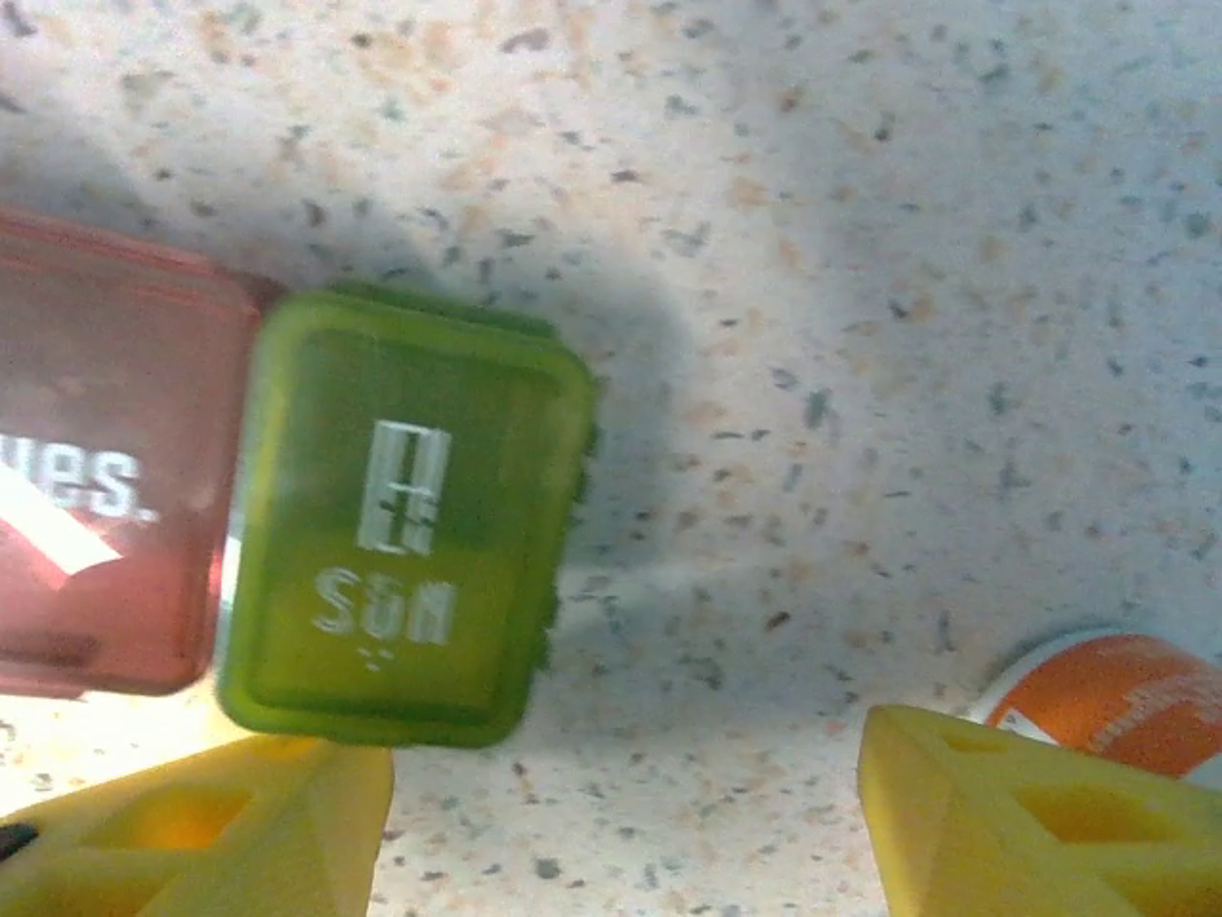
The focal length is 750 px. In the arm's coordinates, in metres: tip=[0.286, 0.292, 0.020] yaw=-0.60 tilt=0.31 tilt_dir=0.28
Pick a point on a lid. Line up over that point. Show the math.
Lid: at (417, 425)
Where the gripper would land: (612, 709)
Gap right in the picture ≈ -0.021 m
Gap up in the picture ≈ 0.044 m
Picture right, in the arm's axes = (cos(yaw), sin(yaw)) = (cos(-0.60), sin(-0.60)) = (0.825, -0.565)
Picture up, in the arm's axes = (-sin(yaw), cos(yaw)) = (0.565, 0.825)
Move = gap right × picture right + gap up × picture up = -0.021 × (0.825, -0.565) + 0.044 × (0.565, 0.825) = (0.008, 0.048) m
New position = tip + move = (0.286, 0.292) + (0.008, 0.048) = (0.294, 0.340) m
Distance to move = √(0.008² + 0.048²) = 0.049 m
Already lined up (within 0.02 m)? 0.049 ≥ 0.02, so no
